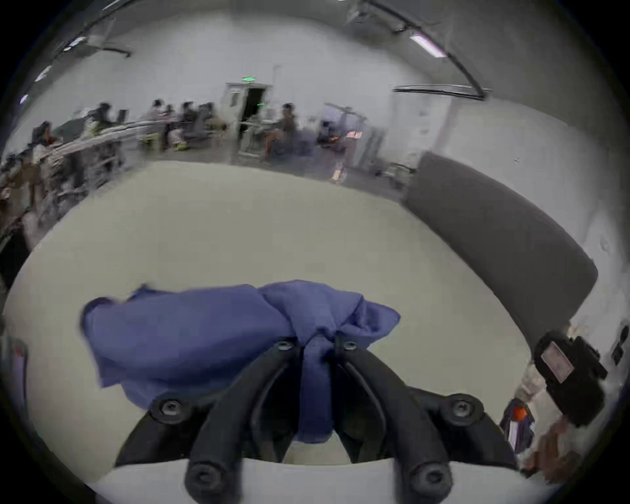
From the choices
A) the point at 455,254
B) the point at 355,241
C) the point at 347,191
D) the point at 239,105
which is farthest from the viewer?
the point at 239,105

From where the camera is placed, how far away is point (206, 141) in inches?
143.05

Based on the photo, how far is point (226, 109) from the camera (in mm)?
4587

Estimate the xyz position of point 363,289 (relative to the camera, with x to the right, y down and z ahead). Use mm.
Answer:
(119, 92, 452)

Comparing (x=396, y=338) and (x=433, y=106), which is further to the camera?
(x=433, y=106)

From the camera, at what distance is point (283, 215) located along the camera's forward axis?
649 mm

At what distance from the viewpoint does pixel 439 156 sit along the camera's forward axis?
1033 millimetres

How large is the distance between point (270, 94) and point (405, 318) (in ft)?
23.364

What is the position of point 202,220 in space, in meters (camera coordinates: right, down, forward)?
(-0.333, -0.094, 0.482)

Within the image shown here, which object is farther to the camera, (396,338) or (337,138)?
(337,138)

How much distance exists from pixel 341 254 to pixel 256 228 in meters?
0.265

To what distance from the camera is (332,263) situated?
0.503 m

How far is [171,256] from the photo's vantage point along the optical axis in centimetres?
34.4

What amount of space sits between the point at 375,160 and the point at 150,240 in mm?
7149

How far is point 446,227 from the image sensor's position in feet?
3.293

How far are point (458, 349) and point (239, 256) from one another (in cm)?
61.3

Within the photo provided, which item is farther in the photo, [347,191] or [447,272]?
[347,191]

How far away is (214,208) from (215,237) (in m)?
0.168

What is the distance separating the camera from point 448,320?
434 millimetres

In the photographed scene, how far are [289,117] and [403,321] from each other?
4051 millimetres

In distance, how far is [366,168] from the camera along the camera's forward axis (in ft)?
20.041

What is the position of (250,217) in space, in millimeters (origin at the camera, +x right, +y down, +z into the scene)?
(-209, -114, 573)

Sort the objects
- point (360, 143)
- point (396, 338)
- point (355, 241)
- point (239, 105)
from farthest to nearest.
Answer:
point (360, 143) → point (239, 105) → point (355, 241) → point (396, 338)
